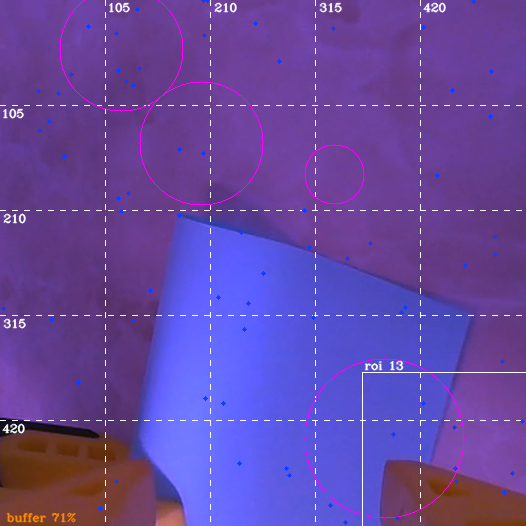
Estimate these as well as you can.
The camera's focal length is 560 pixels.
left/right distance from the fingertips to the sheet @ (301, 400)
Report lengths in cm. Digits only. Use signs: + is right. 0.9
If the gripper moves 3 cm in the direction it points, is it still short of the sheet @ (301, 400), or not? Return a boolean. true
